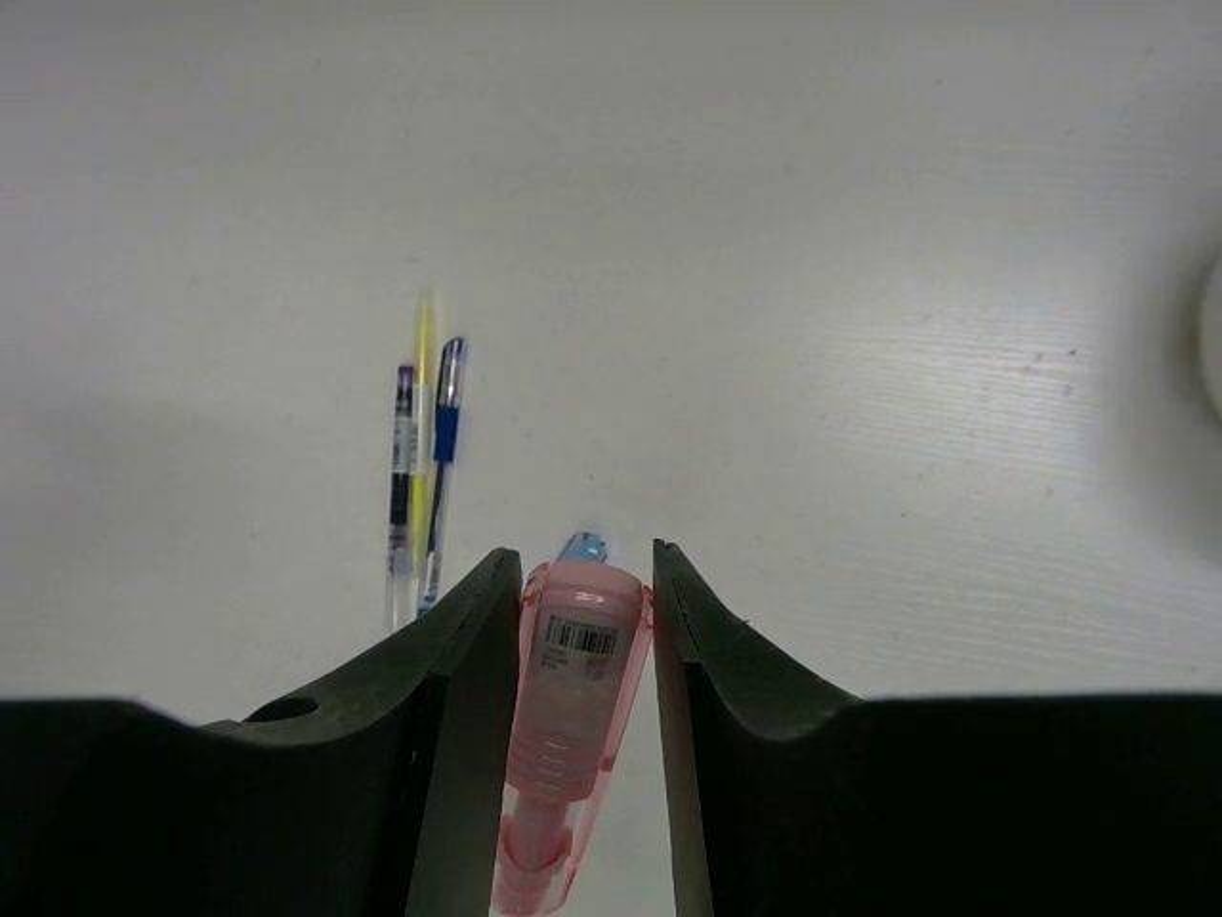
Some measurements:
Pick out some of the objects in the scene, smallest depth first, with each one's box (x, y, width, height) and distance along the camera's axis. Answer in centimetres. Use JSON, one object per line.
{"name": "yellow pen", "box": [409, 292, 24, 279], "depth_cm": 39.1}
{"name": "blue pen", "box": [418, 338, 48, 279], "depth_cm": 39.3}

